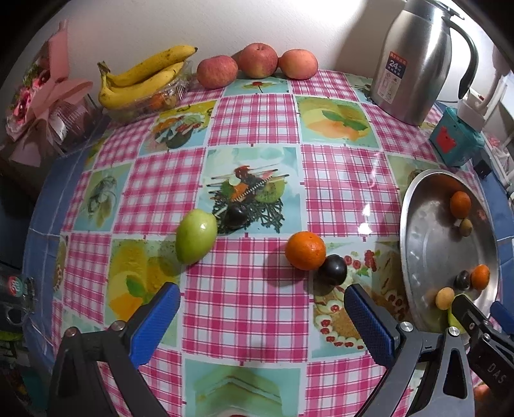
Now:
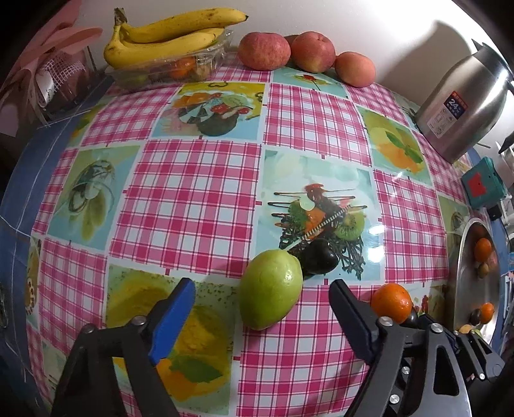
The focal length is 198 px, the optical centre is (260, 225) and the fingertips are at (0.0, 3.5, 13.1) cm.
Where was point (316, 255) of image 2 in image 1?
[228, 212]
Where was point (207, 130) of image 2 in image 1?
[172, 145]
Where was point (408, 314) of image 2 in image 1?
[315, 256]
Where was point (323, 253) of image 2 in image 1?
[232, 210]
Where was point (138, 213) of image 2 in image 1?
[131, 205]
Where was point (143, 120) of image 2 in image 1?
[133, 145]
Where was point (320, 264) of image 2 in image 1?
[231, 218]
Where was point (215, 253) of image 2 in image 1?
[172, 222]
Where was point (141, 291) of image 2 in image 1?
[129, 252]
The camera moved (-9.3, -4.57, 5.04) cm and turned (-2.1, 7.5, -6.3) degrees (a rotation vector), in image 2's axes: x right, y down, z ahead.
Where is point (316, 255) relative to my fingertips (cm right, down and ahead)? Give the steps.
Same point in image 1: (228, 212)
Lens distortion: small
Corrected for the turn = (228, 212) rotated by (2.1, -7.5, 6.3) degrees = (203, 199)
Disparity in x = 203 − 316 = -113 px
Pixels from centre = 203 − 260 = -57 px
Depth = (focal length × move right − pixels from centre × move ahead) / disparity = (198 × (-9.3) − (-57) × 5.04) / (-113) = (-1841.4 − (-287.28)) / (-113) = -1554.12 / (-113) = 13.8 cm
Right of the camera ≈ 4.0 cm
Down from the camera ≈ 2.2 cm
From the fingertips = (right, down, depth) − fingertips = (4.0, 2.2, 13.8) − (0.0, 3.5, 13.1) = (4.0, -1.3, 0.7) cm
Between the fingers? maybe
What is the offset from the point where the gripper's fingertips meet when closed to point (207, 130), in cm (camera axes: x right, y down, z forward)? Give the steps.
Same point in image 1: (172, 145)
Lens distortion: too large to triangulate
Estimated depth ≈ 18.1 cm
Right of the camera ≈ -5.4 cm
Down from the camera ≈ -9.8 cm
From the fingertips = (right, down, depth) − fingertips = (-5.4, -9.8, 18.1) − (0.0, 3.5, 13.1) = (-5.4, -13.3, 5.0) cm
Between the fingers? no
